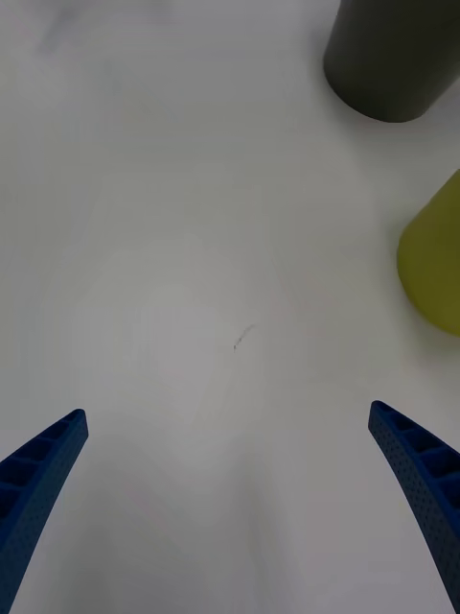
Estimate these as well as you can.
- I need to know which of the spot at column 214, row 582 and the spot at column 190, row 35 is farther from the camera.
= spot at column 190, row 35
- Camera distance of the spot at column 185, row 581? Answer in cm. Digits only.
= 27.7
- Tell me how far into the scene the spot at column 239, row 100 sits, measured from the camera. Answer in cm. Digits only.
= 43.6
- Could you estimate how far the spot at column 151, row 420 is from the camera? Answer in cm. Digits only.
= 30.9
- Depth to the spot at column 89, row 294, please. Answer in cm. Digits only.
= 33.3
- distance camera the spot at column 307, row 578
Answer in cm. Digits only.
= 29.2
